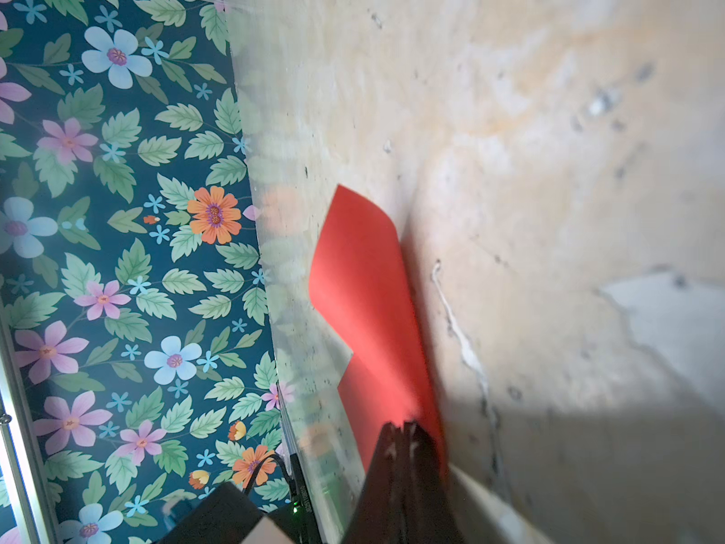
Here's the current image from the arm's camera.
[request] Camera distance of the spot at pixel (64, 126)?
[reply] 54.9 cm
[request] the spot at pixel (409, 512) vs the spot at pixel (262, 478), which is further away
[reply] the spot at pixel (262, 478)
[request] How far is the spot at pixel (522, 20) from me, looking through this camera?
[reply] 4.3 cm
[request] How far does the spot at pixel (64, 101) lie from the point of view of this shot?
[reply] 54.5 cm
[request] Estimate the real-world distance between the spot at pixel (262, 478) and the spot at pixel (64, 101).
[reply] 75.9 cm
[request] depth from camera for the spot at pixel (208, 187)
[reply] 62.4 cm
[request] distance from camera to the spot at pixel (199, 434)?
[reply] 67.5 cm
